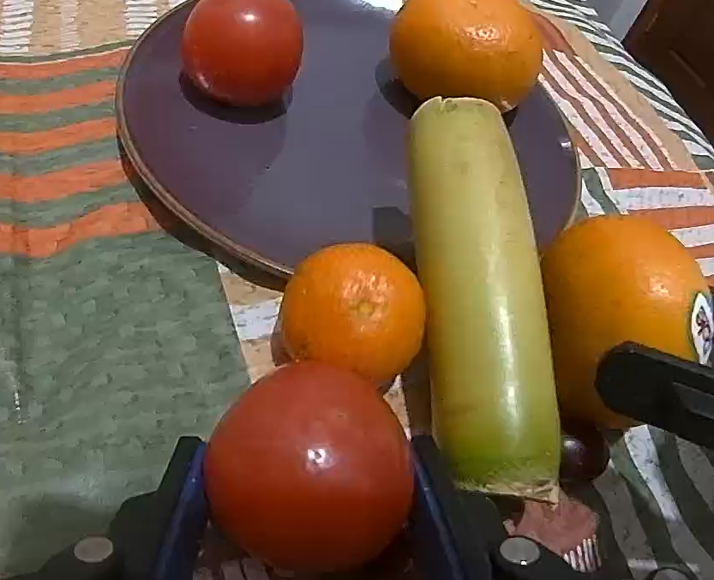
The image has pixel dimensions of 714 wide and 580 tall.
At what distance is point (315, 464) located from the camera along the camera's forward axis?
0.092m

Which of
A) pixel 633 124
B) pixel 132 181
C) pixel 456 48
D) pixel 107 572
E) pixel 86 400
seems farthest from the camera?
pixel 633 124

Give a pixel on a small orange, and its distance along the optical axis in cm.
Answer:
(351, 312), 12.0 cm

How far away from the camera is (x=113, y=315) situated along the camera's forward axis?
13.9 centimetres

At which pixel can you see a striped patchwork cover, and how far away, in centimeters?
(8, 277), 13.5 centimeters

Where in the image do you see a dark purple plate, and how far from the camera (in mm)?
[308, 175], 189 mm

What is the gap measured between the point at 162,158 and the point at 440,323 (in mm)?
106

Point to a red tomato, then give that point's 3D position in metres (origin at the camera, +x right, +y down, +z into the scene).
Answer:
(243, 43), at (-0.039, -0.089, 0.172)

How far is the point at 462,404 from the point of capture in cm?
11.9

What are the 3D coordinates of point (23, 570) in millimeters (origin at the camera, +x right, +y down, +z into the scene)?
(-77, 65, 92)

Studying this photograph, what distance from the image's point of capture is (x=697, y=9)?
4.891ft

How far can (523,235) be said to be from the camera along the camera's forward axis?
0.436ft

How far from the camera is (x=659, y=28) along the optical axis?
1.671 meters

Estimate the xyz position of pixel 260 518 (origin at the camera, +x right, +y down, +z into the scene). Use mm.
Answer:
(-18, 43, 92)

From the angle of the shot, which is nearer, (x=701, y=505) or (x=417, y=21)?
(x=701, y=505)

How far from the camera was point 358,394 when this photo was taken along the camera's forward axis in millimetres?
105

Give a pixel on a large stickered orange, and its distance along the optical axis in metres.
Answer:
[621,312], 0.121 metres

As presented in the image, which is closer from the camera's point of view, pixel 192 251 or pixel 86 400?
pixel 86 400

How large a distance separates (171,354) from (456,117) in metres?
0.104

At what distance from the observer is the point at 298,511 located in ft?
0.296

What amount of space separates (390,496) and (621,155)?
0.781 ft

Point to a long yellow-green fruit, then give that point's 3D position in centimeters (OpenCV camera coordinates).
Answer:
(479, 295), at (3.0, 0.1, 12.5)

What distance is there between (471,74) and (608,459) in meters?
0.151
